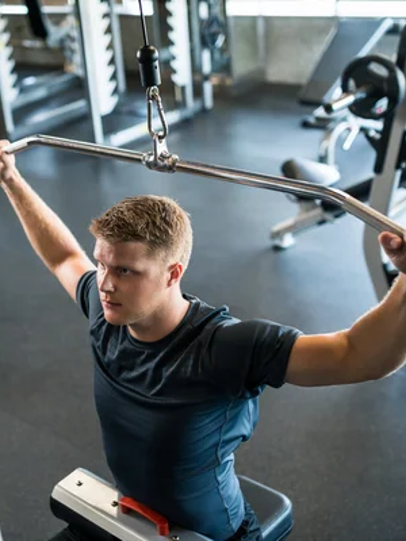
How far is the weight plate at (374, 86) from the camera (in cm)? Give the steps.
Opposite edges: (372, 54), (372, 119)
Physical size ≈ 24.0 cm
Size in the image = 119 - 54 = 65 px
Focal length ≈ 760 px
Depth = focal length × physical size / size in the image = 760 × 24.0 / 65 = 280.6 cm
